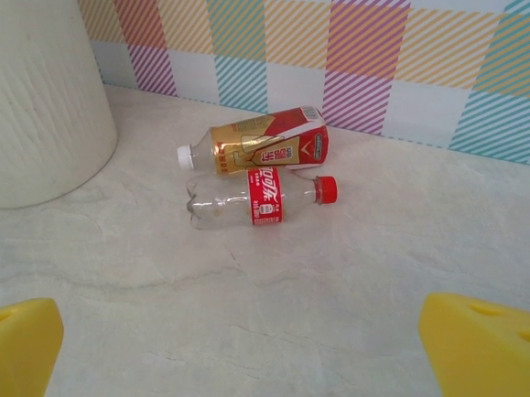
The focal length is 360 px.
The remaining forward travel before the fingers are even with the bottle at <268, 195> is 10.0 inches.
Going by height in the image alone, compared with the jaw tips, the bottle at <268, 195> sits higher.
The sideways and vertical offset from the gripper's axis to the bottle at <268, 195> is 1.3 inches right and 4.1 inches down.
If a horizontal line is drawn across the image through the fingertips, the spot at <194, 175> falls above it.
